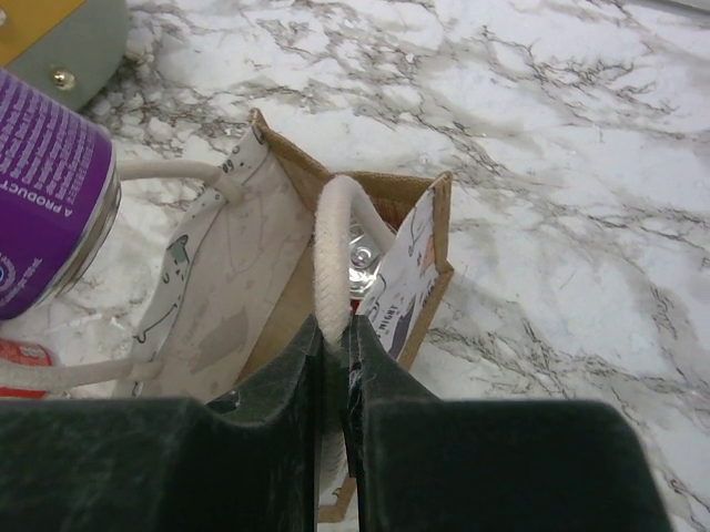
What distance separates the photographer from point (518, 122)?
40.9cm

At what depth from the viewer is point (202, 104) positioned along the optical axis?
48.1 centimetres

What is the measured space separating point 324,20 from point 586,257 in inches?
14.83

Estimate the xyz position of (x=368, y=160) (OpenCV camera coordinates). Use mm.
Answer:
(11, -104, 423)

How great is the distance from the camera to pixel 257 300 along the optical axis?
14.18 inches

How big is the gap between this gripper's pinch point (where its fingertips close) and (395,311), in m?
0.117

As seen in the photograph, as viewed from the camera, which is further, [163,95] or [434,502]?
[163,95]

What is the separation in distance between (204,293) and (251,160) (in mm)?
92

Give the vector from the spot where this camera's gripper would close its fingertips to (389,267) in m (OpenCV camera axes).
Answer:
(0.024, -0.018, 0.078)

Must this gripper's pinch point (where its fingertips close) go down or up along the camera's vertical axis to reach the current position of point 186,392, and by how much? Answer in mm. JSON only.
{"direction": "down", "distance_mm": 67}

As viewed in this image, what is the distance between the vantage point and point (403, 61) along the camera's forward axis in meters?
0.454

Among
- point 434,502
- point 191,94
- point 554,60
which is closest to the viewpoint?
point 434,502

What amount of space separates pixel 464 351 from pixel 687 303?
0.176m

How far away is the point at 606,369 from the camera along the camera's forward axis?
0.330 meters

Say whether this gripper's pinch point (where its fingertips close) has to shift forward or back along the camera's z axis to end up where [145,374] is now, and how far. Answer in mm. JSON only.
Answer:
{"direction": "forward", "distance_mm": 95}

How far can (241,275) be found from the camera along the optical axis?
12.79 inches

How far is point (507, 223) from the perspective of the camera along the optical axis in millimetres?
380

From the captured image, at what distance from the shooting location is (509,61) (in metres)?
0.432

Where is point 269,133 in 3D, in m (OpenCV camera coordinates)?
(-0.054, -0.082, 0.265)

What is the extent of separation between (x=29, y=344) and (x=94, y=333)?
53 millimetres

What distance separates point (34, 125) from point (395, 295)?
0.602 feet

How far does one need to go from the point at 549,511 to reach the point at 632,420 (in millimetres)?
357

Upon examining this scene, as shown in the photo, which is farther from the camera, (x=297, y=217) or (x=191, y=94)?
(x=191, y=94)

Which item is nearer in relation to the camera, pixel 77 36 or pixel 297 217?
pixel 297 217

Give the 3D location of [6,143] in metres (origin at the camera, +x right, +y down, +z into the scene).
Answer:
(-0.086, -0.030, 0.105)

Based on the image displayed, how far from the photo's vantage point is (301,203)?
35.1cm

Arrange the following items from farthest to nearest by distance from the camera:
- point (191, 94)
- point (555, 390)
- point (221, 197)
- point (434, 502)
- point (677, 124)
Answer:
point (191, 94)
point (677, 124)
point (555, 390)
point (221, 197)
point (434, 502)
